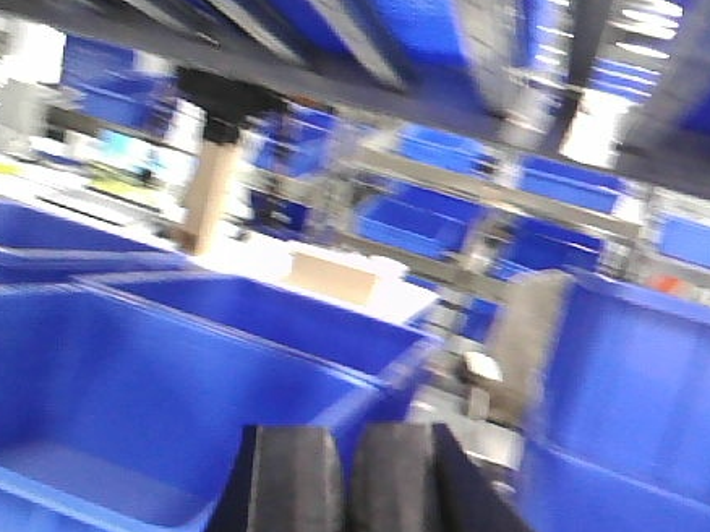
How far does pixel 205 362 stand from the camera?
2.591ft

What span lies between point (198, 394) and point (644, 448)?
1.387ft

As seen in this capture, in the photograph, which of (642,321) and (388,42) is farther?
(388,42)

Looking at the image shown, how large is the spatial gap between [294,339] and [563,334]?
46.2cm

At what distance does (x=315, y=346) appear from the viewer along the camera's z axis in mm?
1107

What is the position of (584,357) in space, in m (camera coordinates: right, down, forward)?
(0.207, 0.083, 0.723)

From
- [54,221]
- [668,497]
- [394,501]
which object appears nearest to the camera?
[394,501]

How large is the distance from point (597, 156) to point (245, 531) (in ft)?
2.76

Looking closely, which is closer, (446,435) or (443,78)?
(446,435)

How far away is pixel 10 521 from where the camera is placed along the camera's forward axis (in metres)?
0.34

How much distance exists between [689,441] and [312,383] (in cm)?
33.9

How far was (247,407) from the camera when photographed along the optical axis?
780mm

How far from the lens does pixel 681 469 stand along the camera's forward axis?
0.70 m

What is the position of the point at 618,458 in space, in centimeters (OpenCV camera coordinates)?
(23.5, 17.2, 71.8)

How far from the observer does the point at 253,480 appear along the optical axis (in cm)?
10.1

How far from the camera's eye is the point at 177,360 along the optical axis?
2.611 ft

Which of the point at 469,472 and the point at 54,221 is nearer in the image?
the point at 469,472

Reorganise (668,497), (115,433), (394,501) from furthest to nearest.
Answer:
(115,433) → (668,497) → (394,501)

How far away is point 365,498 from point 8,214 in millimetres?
1233

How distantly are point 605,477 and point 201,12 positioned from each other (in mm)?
651

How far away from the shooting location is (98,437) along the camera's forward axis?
81.9 centimetres

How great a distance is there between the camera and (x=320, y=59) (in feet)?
3.11

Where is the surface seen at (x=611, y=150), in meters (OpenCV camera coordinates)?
(0.282, -0.128, 0.879)
